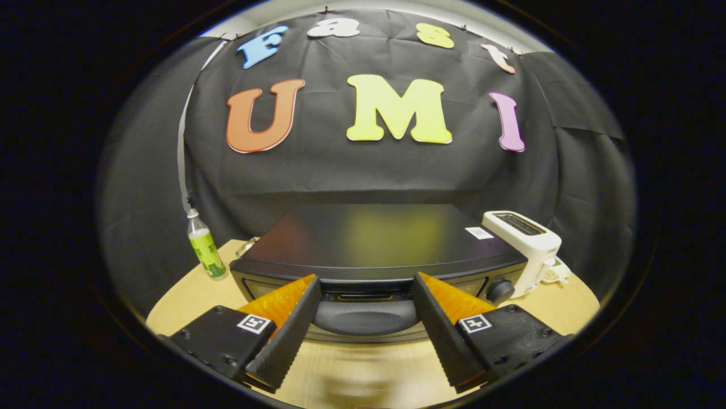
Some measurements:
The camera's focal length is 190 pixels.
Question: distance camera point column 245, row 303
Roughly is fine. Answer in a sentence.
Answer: The estimated depth of point column 245, row 303 from the camera is 11in.

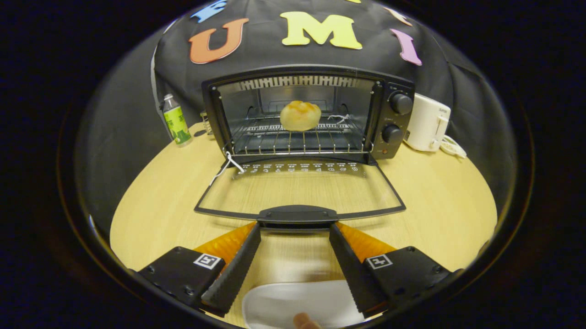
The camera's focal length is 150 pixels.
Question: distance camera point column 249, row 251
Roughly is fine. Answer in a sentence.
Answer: The estimated depth of point column 249, row 251 from the camera is 4in.

